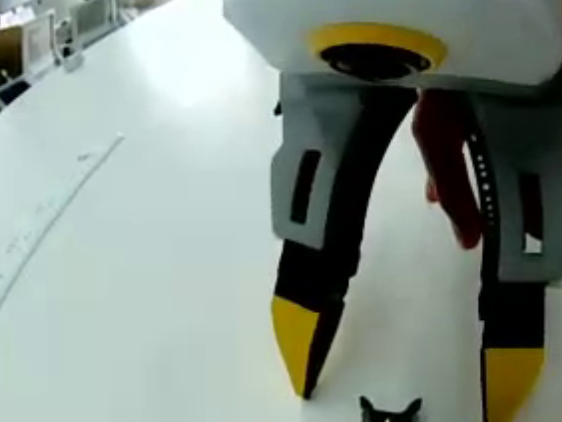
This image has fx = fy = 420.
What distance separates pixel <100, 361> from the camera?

21.4 cm

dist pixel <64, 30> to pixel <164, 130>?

367.9 cm

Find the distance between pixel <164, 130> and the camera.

42.7 cm

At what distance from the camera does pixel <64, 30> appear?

318.5 cm

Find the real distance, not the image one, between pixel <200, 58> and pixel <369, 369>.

56.9 cm

